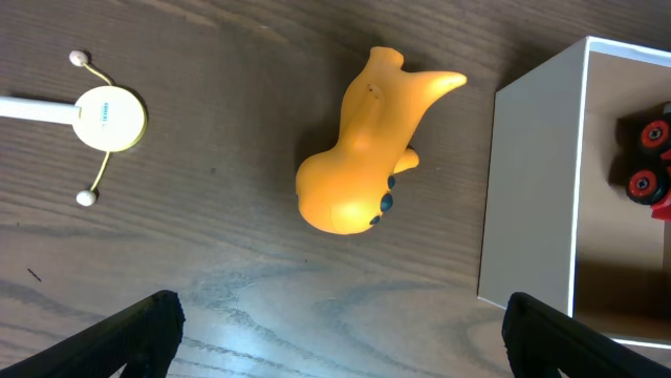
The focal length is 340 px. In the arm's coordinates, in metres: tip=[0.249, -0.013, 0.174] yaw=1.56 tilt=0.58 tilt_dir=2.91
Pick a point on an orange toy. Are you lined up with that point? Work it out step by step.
Orange toy: at (346, 182)
Where the gripper would land: (304, 255)
Offset right in the picture ~ 0.023 m
Offset up in the picture ~ 0.052 m
Picture right, in the arm's axes = (cos(yaw), sin(yaw)) = (cos(1.56), sin(1.56)) = (0.011, 1.000)
Picture up, in the arm's axes = (-sin(yaw), cos(yaw)) = (-1.000, 0.011)
Move = offset right * picture right + offset up * picture up = 0.023 * (0.011, 1.000) + 0.052 * (-1.000, 0.011) = (-0.052, 0.024) m
Target = tip + move = (0.249, -0.013) + (-0.052, 0.024) = (0.197, 0.011) m
Length of the move = sqrt((-0.052)**2 + 0.024**2) = 0.057 m
Lined up (within 0.02 m)? 0.057 >= 0.02, so no
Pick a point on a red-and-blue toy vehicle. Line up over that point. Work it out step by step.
Red-and-blue toy vehicle: at (648, 192)
Where the gripper would land: (304, 255)
Offset right in the picture ~ 0.286 m
Offset up in the picture ~ 0.054 m
Picture right, in the arm's axes = (cos(yaw), sin(yaw)) = (cos(1.56), sin(1.56)) = (0.011, 1.000)
Picture up, in the arm's axes = (-sin(yaw), cos(yaw)) = (-1.000, 0.011)
Move = offset right * picture right + offset up * picture up = 0.286 * (0.011, 1.000) + 0.054 * (-1.000, 0.011) = (-0.051, 0.287) m
Target = tip + move = (0.249, -0.013) + (-0.051, 0.287) = (0.198, 0.274) m
Length of the move = sqrt((-0.051)**2 + 0.287**2) = 0.291 m
Lined up to begin with (within 0.02 m)? 0.291 >= 0.02, so no
